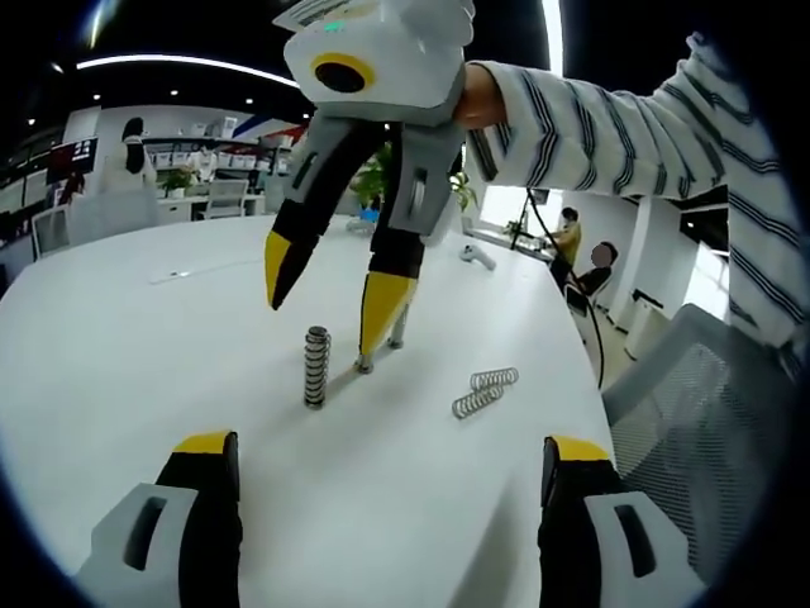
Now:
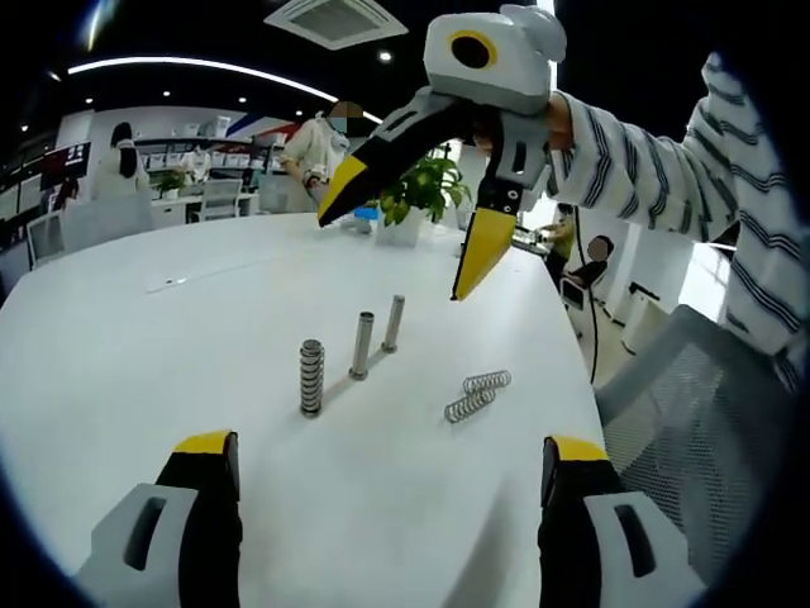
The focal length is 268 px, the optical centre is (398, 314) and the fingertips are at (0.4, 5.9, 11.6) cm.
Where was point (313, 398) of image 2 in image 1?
[317, 388]
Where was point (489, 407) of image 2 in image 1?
[497, 403]
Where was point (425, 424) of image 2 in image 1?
[431, 420]
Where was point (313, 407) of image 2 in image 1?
[317, 398]
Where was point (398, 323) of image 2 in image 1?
[404, 321]
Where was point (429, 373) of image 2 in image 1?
[436, 368]
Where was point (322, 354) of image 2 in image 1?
[327, 341]
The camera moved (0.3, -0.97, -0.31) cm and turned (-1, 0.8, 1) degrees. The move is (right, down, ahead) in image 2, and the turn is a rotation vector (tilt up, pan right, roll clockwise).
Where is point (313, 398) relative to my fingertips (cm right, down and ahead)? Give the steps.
In image 1: (317, 388)
Lens distortion: too large to triangulate
Depth by eye ≈ 16.5 cm
Right of the camera ≈ -5.7 cm
Down from the camera ≈ 5.5 cm
From the fingertips = (right, down, depth) − fingertips = (-5.7, 5.5, 16.5) − (0.4, 5.9, 11.6) = (-6.1, -0.4, 4.9) cm
Between the fingers? no
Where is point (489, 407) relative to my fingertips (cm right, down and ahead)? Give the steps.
In image 1: (497, 403)
Lens distortion: small
Corrected for the turn = (497, 403) rotated by (1, -0.8, -1) degrees = (494, 396)
Disparity in y = 396 − 407 = -11 px
Pixels from centre = 396 − 314 = 82 px
Depth = (focal length × move down − pixels from centre × move ahead) ÷ disparity = (268 × (-0.97) − 82 × (-0.31)) ÷ (-11) = (-259.96 − (-25.42)) ÷ (-11) = -234.54 ÷ (-11) = 21.3 cm
Right of the camera ≈ 7.9 cm
Down from the camera ≈ 8.1 cm
From the fingertips = (right, down, depth) − fingertips = (7.9, 8.1, 21.3) − (0.4, 5.9, 11.6) = (7.5, 2.2, 9.7) cm
Between the fingers? no
